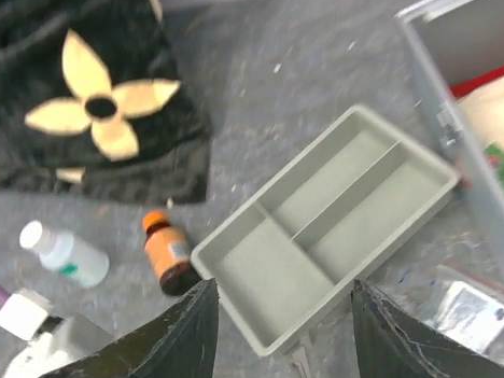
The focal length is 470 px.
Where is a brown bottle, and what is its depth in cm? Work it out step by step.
Location: (166, 246)
Edge pixels: (150, 260), (187, 243)
Size in the image = sqrt((187 - 150)^2 + (260 - 243)^2) = 41 px
Physical size: about 4.2 cm
Depth = focal length * physical size / size in the image = 470 * 4.2 / 41 = 48.1 cm
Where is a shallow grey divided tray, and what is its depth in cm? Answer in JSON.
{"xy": [334, 213], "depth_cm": 45.9}
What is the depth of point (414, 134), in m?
0.479
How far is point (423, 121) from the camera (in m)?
0.481
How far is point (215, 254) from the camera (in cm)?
48.9
